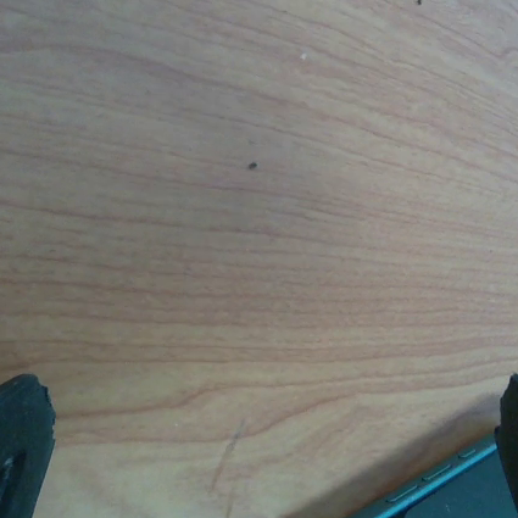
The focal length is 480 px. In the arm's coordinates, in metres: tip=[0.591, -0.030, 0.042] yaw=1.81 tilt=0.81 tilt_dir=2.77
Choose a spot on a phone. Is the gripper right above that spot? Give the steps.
Phone: pixel (463, 490)
Where the gripper would land: (220, 391)
Offset right in the picture ≈ 0.076 m
Offset up in the picture ≈ -0.033 m
Picture right, in the arm's axes = (cos(yaw), sin(yaw)) = (cos(1.81), sin(1.81)) = (-0.237, 0.972)
Picture up, in the arm's axes = (-sin(yaw), cos(yaw)) = (-0.972, -0.237)
Move = offset right × picture right + offset up × picture up = 0.076 × (-0.237, 0.972) + (-0.033) × (-0.972, -0.237) = (0.014, 0.082) m
Target = tip + move = (0.591, -0.030) + (0.014, 0.082) = (0.605, 0.052) m
Length of the move = √(0.014² + 0.082²) = 0.083 m
Lined up (within 0.02 m)? 0.083 ≥ 0.02, so no
